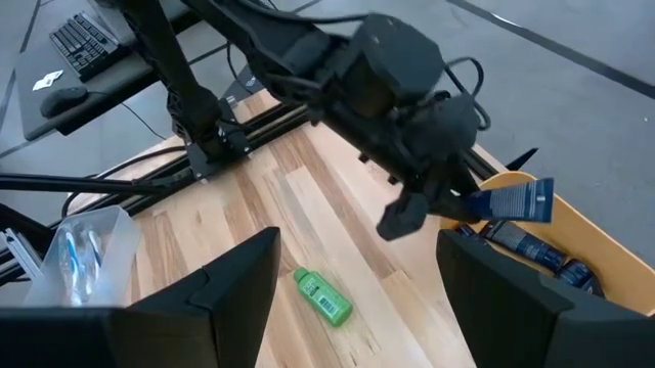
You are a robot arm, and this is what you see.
With sorted(objs, key=lambda o: -o.x), would the yellow bin at pixel (x=626, y=276) appear before or after a detection at the image's centre column? Answer: Before
In a top-bottom mirrored copy of this photo, which side shows the yellow bin at pixel (x=626, y=276), right or left? Answer: Right
